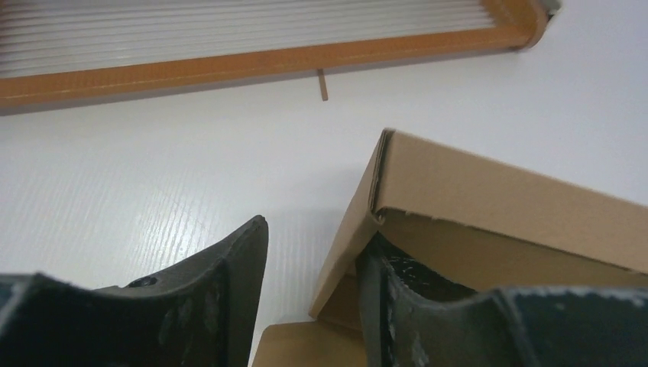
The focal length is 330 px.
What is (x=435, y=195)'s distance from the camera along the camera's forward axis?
9.0 centimetres

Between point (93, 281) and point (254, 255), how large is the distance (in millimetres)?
138

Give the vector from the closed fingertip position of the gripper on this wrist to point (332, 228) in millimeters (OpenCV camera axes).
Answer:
(13, 12, 78)

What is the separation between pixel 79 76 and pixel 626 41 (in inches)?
20.90

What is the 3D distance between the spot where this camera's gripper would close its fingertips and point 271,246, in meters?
0.077

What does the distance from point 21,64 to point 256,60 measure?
0.191 metres

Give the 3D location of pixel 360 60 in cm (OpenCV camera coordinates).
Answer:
(3.2, -10.6, 28.1)

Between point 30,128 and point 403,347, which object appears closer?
point 403,347

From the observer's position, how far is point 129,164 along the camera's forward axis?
0.782ft

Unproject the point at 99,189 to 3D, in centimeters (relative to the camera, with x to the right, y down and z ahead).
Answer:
(-15.5, 0.3, 22.7)

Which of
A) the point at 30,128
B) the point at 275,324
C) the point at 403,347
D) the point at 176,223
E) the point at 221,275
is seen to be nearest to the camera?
the point at 403,347

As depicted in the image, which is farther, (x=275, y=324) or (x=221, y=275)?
(x=275, y=324)

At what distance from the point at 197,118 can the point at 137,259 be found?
116 millimetres

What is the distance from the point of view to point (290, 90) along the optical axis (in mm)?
284

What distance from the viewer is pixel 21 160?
0.762 feet

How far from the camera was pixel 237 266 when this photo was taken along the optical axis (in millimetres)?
100

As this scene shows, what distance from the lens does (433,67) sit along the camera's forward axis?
0.311 m

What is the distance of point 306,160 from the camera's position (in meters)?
0.252

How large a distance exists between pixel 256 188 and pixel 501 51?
283mm

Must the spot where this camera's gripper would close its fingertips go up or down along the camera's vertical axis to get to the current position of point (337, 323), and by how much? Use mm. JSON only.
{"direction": "down", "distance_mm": 65}

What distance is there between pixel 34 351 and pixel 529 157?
31.3 centimetres

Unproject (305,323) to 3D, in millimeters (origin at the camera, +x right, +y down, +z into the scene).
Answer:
(-10, 81, 194)

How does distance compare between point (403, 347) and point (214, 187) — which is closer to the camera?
point (403, 347)

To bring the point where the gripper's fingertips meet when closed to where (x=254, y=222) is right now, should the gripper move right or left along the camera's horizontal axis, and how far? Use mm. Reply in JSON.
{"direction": "left", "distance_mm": 22}

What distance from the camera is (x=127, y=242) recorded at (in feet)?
0.691

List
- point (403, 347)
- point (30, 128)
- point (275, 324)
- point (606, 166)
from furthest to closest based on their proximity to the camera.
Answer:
point (606, 166)
point (30, 128)
point (275, 324)
point (403, 347)

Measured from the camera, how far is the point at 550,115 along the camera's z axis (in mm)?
296
